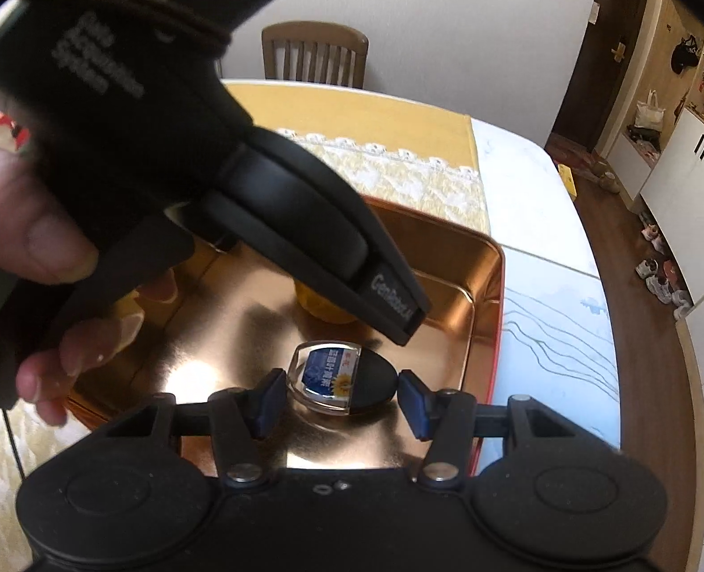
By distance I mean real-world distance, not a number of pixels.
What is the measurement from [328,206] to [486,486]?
0.07 metres

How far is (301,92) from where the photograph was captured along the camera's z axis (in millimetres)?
441

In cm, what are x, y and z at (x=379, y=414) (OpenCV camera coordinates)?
(1.6, 7.0, 17.3)

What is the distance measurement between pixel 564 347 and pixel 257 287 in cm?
23.2

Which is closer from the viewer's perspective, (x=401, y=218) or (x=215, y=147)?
(x=215, y=147)

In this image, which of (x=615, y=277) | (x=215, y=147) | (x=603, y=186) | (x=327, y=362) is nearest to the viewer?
(x=215, y=147)

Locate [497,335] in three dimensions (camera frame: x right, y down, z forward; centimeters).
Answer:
(6.8, 2.2, 14.3)

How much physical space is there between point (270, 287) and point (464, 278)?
0.13 metres

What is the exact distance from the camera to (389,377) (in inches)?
5.51

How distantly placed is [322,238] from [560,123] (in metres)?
3.04

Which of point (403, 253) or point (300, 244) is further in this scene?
point (403, 253)

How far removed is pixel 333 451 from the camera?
6.26 inches

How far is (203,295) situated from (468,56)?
1.12 metres

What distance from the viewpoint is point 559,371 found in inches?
7.99

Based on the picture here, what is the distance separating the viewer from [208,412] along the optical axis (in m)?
0.08

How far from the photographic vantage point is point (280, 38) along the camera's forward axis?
901 millimetres

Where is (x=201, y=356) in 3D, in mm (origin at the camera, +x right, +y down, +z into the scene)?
(-91, 43, 184)

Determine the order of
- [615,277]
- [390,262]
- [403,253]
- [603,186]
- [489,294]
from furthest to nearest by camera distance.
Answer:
[603,186], [615,277], [403,253], [489,294], [390,262]

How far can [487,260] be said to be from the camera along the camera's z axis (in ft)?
0.61

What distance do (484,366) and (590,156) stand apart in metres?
2.97

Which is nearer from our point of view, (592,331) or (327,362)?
(327,362)

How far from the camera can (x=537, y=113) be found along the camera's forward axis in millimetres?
938

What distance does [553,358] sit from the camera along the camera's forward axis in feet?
0.69
